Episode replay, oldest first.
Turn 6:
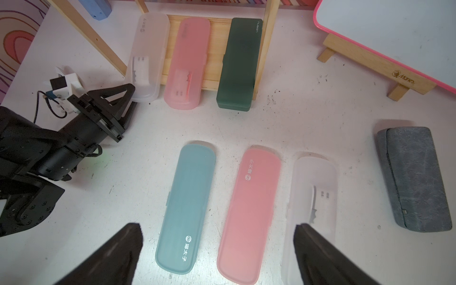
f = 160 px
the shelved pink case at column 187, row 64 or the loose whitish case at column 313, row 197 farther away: The shelved pink case.
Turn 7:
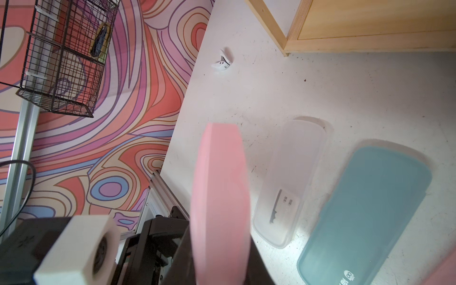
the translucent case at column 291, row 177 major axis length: 8.6 inches.
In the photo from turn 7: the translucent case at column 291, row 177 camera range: 11.6 inches.
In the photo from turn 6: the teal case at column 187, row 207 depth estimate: 11.7 inches.
